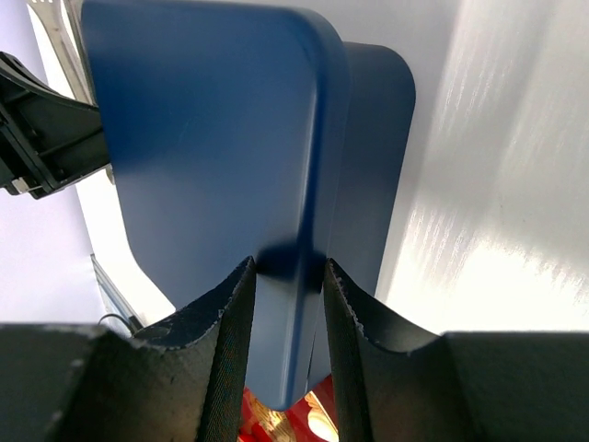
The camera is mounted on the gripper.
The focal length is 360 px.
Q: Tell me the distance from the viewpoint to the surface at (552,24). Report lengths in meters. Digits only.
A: 0.112
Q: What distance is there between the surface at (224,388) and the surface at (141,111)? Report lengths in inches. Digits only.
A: 6.3
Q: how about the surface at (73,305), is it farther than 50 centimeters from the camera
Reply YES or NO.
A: YES
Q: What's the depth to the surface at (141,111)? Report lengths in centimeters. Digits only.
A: 18.7
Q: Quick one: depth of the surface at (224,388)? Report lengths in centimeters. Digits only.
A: 7.5
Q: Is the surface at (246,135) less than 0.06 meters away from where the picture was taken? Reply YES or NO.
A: NO
